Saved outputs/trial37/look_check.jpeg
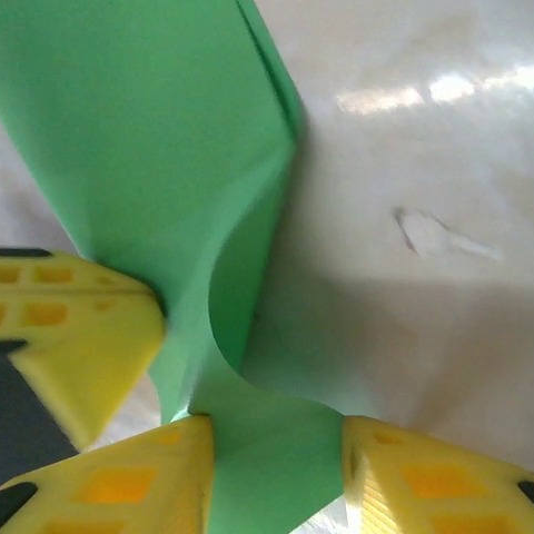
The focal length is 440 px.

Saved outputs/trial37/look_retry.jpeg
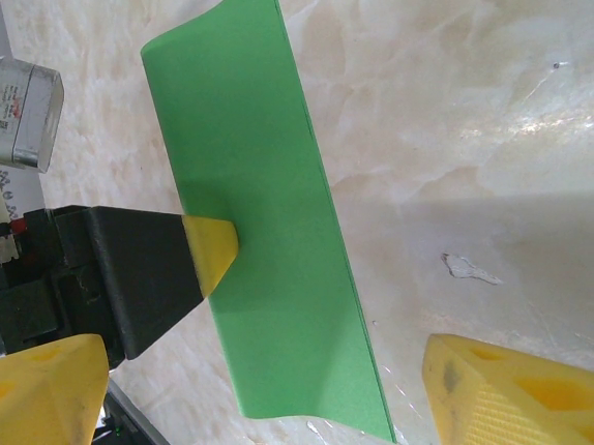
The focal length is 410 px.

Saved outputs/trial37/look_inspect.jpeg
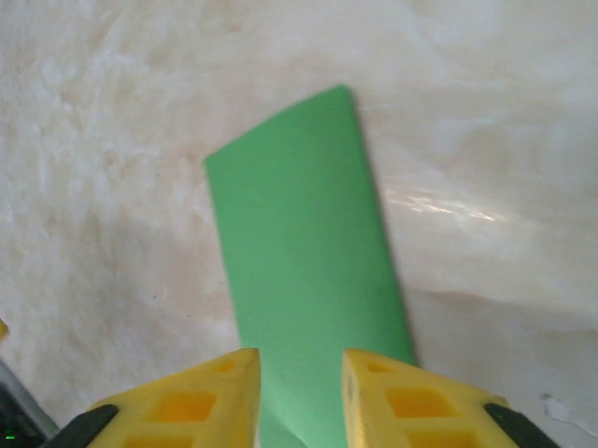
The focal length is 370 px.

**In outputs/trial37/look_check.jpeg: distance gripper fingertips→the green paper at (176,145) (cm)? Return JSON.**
{"value_cm": 6.8}

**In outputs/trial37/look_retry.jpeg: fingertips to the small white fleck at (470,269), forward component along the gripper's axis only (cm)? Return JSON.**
{"value_cm": 3.0}

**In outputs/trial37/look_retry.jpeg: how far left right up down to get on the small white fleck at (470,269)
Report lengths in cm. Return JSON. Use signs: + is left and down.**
{"left_cm": -6.1, "down_cm": -0.2}

